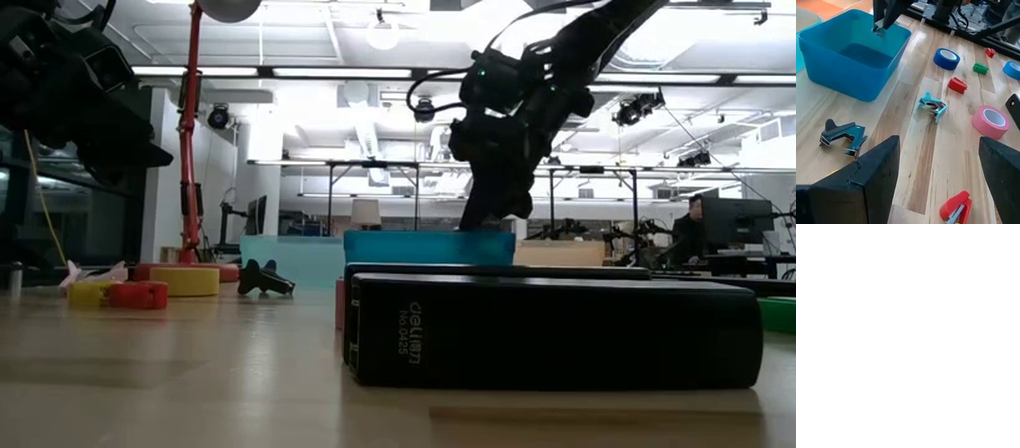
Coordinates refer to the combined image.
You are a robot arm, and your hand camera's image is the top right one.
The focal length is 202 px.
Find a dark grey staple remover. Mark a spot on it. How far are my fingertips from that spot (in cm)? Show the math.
Where the fingertips would meet: at (941, 149), depth ≈ 11.0 cm
Dark grey staple remover: at (843, 134), depth ≈ 23.7 cm
Forward = object depth - fingertip depth = 23.7 - 11.0 = 12.7 cm
Right of the fingertips ≈ -10.3 cm
Down from the fingertips ≈ 0.5 cm
Total distance = sqrt(forward^2 + right^2 + down^2) = sqrt(12.7^2 + (-10.3)^2 + 0.5^2) = 16.4 cm
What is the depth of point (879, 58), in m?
0.422
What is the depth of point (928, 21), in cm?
67.9
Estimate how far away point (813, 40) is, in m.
0.298
